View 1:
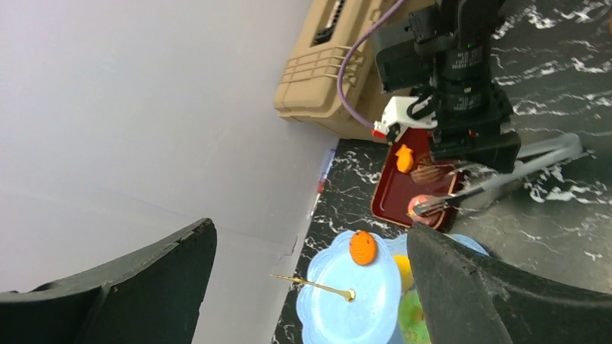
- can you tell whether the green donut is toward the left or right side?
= right
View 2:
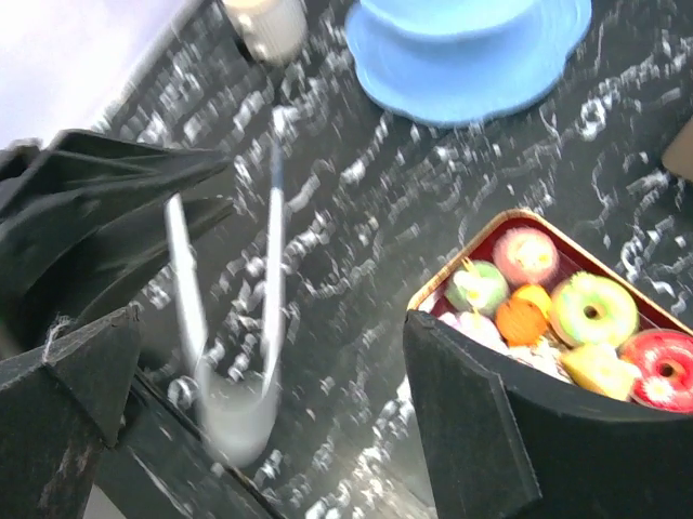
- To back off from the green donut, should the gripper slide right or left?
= left
